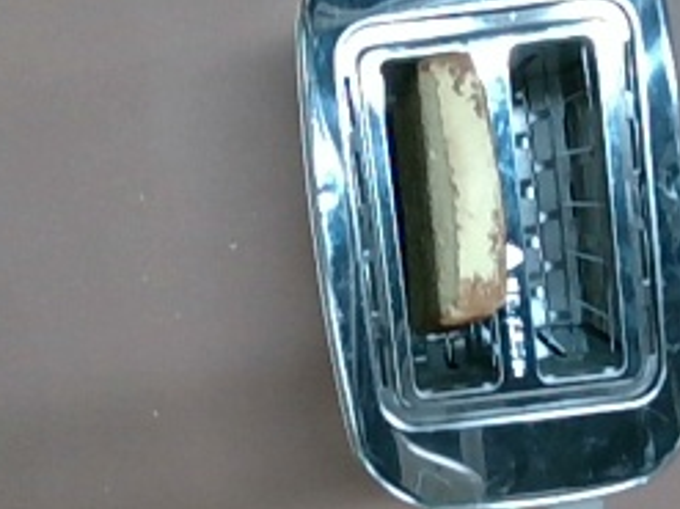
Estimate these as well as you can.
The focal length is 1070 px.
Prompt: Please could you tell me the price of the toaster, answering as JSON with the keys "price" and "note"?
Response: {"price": null, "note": "The price can't be told from the photo."}

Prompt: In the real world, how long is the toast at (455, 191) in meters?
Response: 0.101 meters

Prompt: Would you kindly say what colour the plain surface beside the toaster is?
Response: Greyish brown

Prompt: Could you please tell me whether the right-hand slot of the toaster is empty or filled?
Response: The right-hand slot of the toaster is empty.

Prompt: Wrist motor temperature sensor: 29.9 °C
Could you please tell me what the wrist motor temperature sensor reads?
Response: 29.9 °C

